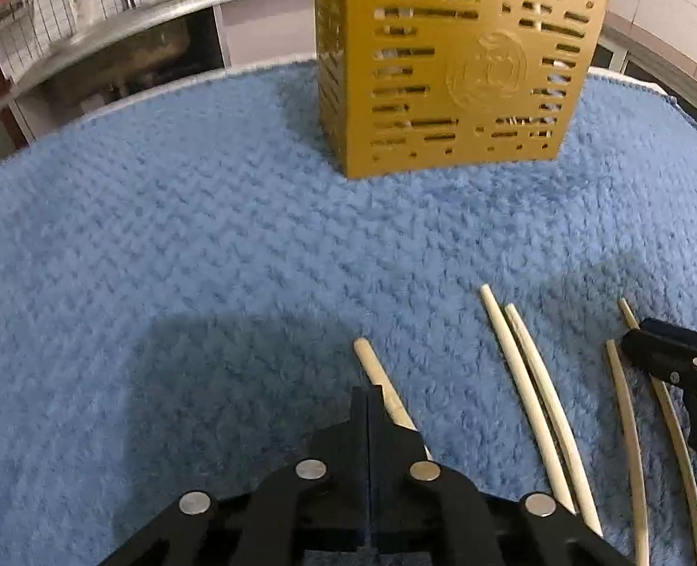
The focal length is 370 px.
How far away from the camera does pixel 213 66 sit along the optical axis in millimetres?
886

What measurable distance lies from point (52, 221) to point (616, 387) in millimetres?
351

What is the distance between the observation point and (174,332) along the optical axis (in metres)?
0.149

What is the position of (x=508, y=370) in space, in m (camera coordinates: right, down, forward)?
(0.065, 0.035, 0.136)

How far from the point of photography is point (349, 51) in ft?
0.460

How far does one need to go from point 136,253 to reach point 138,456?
0.353 ft

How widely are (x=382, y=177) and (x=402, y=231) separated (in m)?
0.043

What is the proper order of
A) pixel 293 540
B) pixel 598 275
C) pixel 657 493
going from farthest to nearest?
pixel 598 275 > pixel 657 493 > pixel 293 540

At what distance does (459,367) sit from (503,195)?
11.2 centimetres

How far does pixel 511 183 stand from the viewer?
0.665 ft

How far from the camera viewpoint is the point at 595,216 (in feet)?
0.622

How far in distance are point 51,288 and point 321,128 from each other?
200 mm

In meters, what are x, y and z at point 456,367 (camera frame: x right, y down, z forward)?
(0.042, 0.033, 0.138)

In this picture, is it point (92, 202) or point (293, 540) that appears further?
point (92, 202)

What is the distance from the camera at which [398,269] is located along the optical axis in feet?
0.544

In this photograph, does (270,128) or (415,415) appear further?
(270,128)

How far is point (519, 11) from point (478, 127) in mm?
76

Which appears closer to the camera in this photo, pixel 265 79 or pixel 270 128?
pixel 270 128

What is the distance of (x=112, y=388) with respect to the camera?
0.439 ft

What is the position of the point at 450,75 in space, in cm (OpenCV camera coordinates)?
(4.9, -10.5, 15.9)

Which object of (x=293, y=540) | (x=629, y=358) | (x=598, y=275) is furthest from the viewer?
(x=598, y=275)

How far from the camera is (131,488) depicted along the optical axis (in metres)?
0.110

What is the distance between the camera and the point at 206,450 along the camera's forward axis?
0.396ft
